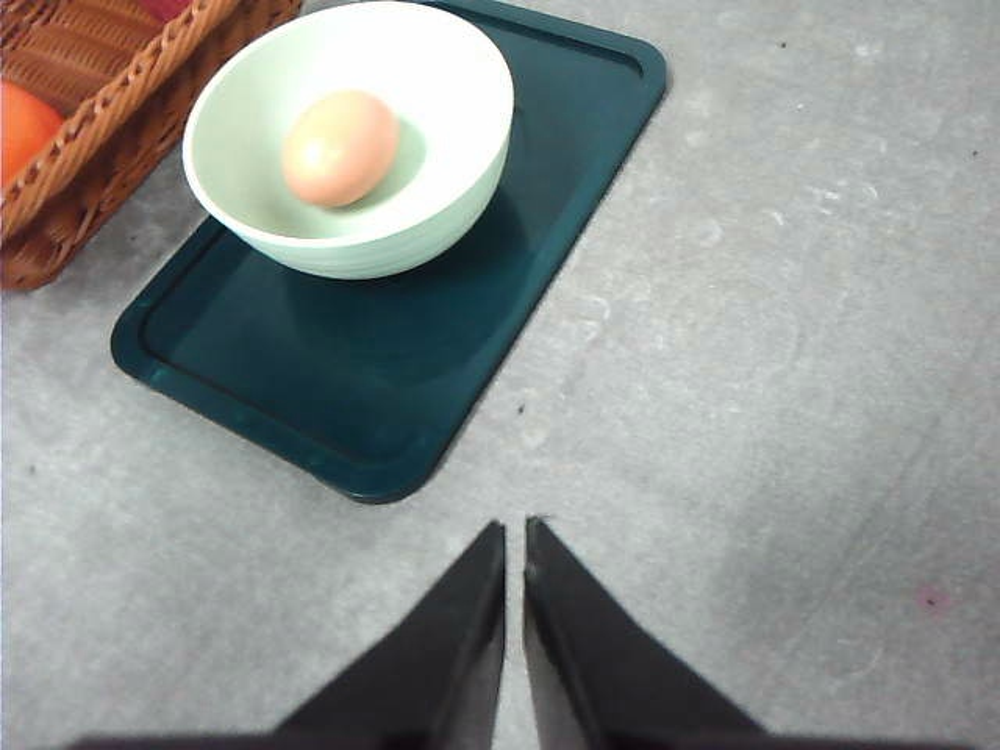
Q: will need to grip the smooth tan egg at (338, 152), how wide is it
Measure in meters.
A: 0.054
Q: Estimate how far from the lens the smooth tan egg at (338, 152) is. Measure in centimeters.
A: 29.8
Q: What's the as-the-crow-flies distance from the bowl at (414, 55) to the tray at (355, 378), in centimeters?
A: 15.1
